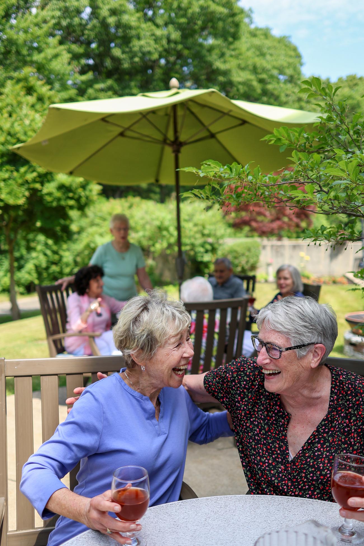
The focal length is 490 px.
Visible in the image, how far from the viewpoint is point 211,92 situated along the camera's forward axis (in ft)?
11.5

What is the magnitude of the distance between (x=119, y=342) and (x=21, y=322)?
828 centimetres

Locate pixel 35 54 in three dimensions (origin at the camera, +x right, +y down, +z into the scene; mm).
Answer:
(-4263, -6343, 14144)

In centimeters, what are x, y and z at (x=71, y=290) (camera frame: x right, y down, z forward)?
(-136, 22, 598)

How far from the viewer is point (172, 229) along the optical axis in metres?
12.8

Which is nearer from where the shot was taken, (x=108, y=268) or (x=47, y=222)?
(x=108, y=268)

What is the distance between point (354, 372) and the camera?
1871 mm

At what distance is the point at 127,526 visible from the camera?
3.88 ft

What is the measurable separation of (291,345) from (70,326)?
3.14 m

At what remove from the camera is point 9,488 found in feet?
10.4

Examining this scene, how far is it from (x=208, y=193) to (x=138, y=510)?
1109 mm

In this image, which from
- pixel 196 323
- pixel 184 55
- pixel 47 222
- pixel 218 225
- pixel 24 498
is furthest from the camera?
pixel 184 55

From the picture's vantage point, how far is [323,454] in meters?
1.58

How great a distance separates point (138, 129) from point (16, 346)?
150 inches

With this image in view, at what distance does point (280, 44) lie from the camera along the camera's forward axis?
26779 mm

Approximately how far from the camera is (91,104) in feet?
12.5

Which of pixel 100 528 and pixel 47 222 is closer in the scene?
pixel 100 528

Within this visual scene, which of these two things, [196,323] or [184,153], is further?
[184,153]

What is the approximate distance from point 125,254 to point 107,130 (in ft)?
4.27

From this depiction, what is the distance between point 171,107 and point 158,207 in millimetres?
8704

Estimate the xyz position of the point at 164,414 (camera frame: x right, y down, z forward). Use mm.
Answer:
(-62, 506, 1750)

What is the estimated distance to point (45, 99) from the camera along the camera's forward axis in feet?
34.0

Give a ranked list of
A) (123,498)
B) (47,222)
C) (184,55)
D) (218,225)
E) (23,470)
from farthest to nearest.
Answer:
1. (184,55)
2. (218,225)
3. (47,222)
4. (23,470)
5. (123,498)
